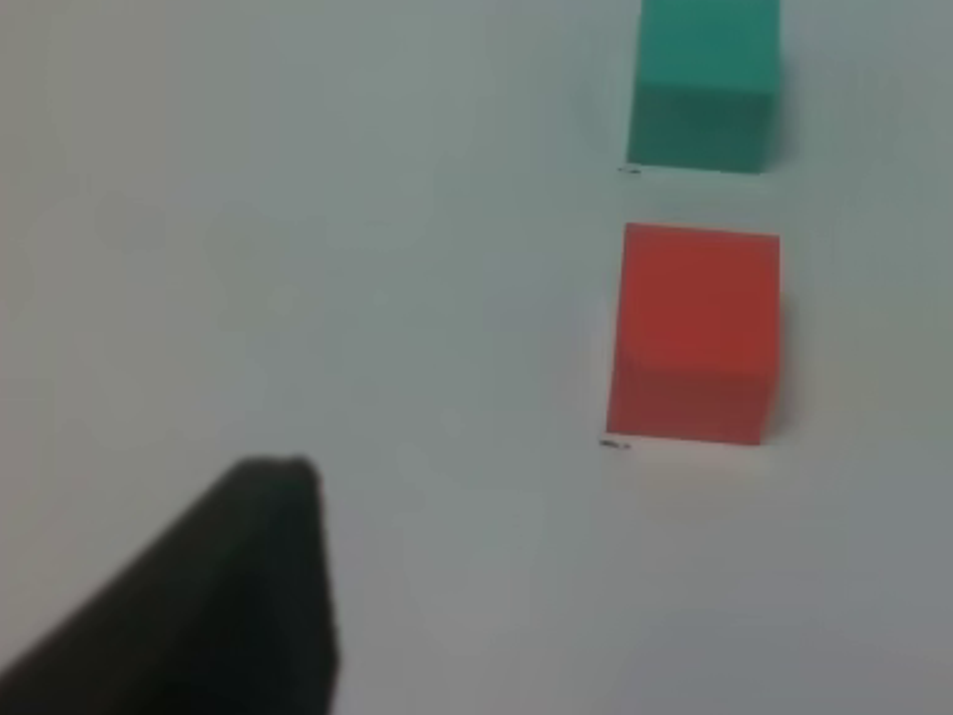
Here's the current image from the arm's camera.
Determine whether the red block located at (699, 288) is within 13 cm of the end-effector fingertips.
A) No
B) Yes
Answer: A) No
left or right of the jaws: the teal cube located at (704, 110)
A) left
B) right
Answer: B) right
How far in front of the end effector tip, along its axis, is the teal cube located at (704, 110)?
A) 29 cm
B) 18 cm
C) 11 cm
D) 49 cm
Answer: A) 29 cm
